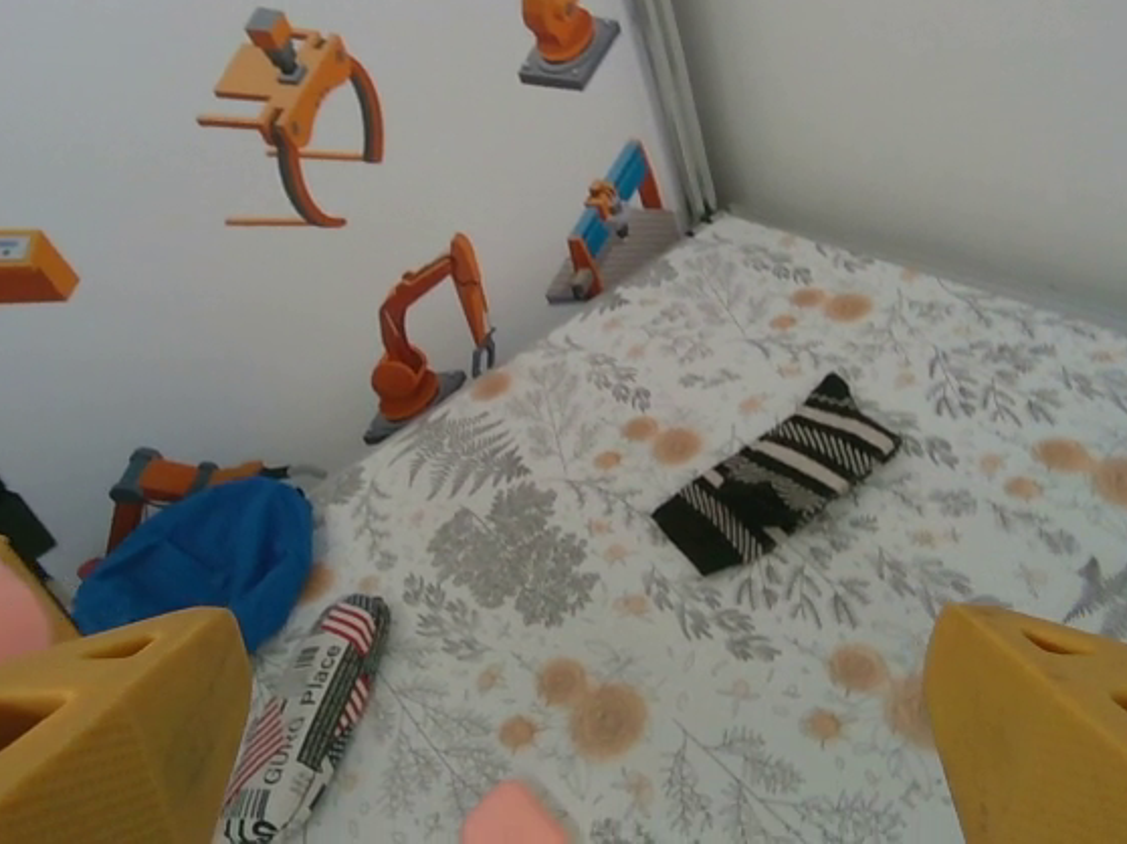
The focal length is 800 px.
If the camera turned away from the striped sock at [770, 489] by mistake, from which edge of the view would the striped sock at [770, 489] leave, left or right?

Right

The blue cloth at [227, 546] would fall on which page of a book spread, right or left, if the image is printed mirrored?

Right

